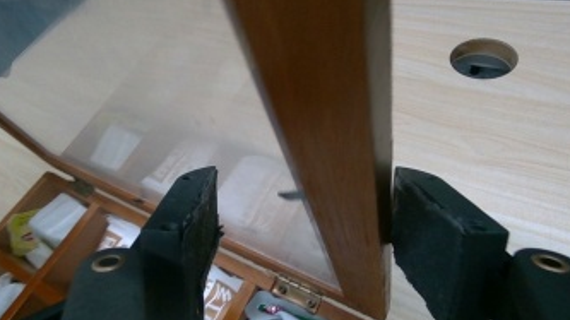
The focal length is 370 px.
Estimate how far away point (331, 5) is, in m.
0.04
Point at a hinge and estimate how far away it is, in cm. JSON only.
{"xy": [288, 290], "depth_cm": 18.3}
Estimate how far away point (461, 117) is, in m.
0.28
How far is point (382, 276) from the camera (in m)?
0.11
